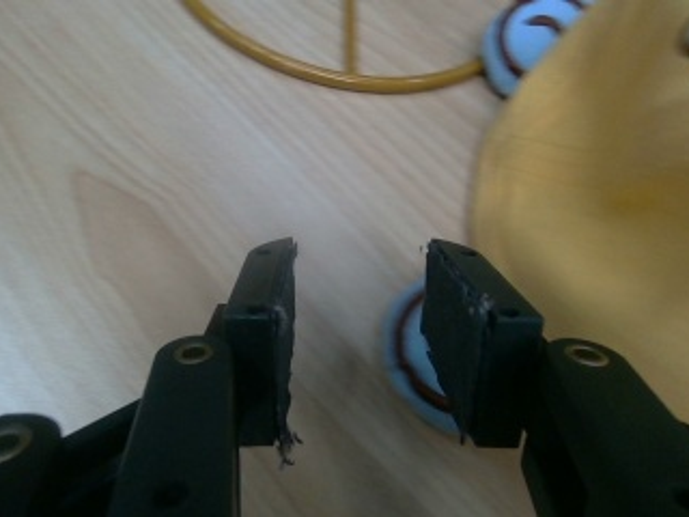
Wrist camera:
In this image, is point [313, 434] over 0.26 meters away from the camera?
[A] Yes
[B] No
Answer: B
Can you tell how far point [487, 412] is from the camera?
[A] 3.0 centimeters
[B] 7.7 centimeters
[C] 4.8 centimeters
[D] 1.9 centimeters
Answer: B
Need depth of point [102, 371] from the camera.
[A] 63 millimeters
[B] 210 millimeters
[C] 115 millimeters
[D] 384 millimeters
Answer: C
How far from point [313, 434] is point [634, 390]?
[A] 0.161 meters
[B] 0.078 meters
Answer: B
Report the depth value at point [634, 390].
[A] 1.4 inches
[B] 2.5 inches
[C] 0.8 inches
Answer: B
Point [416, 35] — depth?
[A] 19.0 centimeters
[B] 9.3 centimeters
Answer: A
